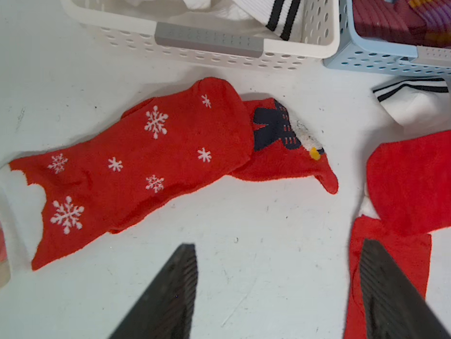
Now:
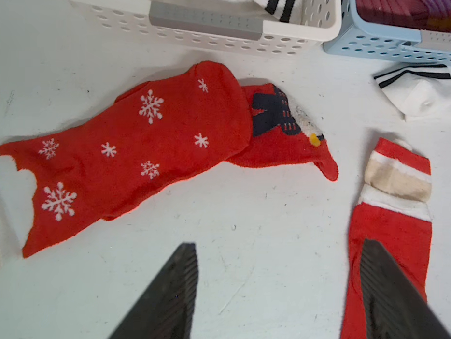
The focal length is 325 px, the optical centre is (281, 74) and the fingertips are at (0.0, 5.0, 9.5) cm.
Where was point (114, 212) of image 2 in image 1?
[120, 225]
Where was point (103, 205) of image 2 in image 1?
[109, 219]
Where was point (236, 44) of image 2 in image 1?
[239, 60]
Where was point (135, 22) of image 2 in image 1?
[141, 40]
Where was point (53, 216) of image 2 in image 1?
[62, 229]
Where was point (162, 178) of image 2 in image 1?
[166, 192]
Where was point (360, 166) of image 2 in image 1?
[360, 179]
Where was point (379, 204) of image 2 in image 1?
[379, 216]
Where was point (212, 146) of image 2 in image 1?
[215, 160]
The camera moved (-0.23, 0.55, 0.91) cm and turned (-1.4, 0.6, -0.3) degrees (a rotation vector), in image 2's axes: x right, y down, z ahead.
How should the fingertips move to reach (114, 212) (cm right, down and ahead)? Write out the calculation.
In image 1: (120, 225)
Lens distortion: small
Corrected for the turn = (120, 225) rotated by (1.4, -0.6, 0.3) degrees = (117, 215)
Shift in x = 117 - 114 = 3 px, too small to triangulate
Estimated depth ≈ 24.8 cm
Right of the camera ≈ -12.7 cm
Down from the camera ≈ 9.8 cm
From the fingertips = (right, down, depth) - fingertips = (-12.7, 9.8, 24.8) - (0.0, 5.0, 9.5) = (-12.7, 4.8, 15.3) cm
Would the fingertips close on that exact spot? no
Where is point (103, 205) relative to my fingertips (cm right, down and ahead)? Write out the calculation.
In image 1: (109, 219)
Lens distortion: small
Corrected for the turn = (109, 219) rotated by (1.4, -0.6, 0.3) degrees = (106, 209)
Shift in y = 209 - 205 = 4 px, too small to triangulate
Estimated depth ≈ 24.6 cm
Right of the camera ≈ -13.5 cm
Down from the camera ≈ 9.3 cm
From the fingertips = (right, down, depth) - fingertips = (-13.5, 9.3, 24.6) - (0.0, 5.0, 9.5) = (-13.5, 4.3, 15.1) cm
Would the fingertips close on that exact spot? no
